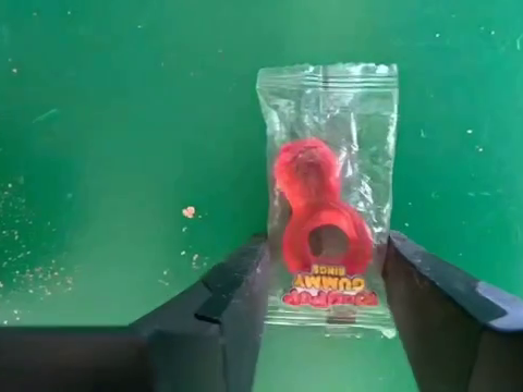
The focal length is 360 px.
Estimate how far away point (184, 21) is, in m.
0.101
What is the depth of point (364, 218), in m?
0.094
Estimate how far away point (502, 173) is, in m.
0.100
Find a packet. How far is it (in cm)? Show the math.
Location: (328, 103)
Endpoints: (327, 65), (327, 330)
Size in the image = 330 − 65 = 265 px
True size ≈ 7.1 cm
Depth = focal length × true size / size in the image = 360 × 7.1 / 265 = 9.6 cm
